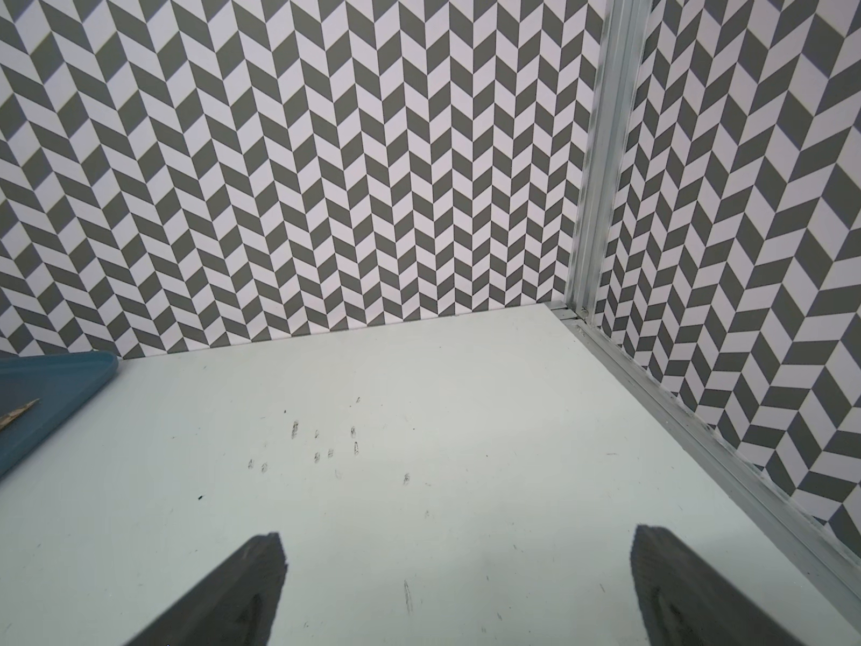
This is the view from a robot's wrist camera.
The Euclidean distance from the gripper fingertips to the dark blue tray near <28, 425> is 16.7 inches.
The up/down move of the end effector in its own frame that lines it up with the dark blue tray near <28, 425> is 5.2 inches down.
